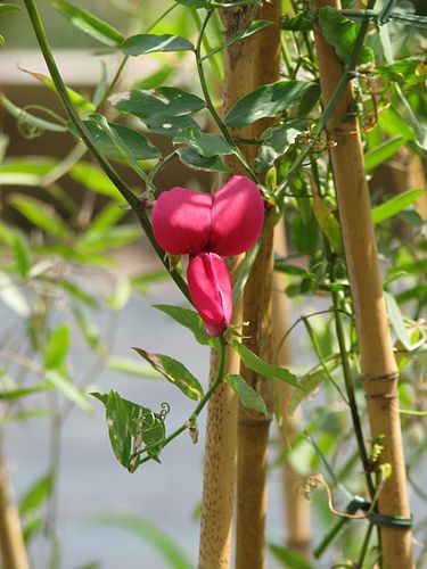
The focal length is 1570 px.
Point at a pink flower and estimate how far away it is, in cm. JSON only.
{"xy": [210, 240], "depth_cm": 39.8}
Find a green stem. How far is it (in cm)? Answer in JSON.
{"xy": [350, 376], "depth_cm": 50.1}
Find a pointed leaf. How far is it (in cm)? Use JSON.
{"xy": [267, 101], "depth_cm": 43.7}
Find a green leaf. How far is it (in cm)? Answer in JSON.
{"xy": [161, 108], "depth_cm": 43.0}
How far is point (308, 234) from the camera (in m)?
0.547
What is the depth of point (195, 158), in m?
0.408
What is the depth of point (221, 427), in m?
0.456
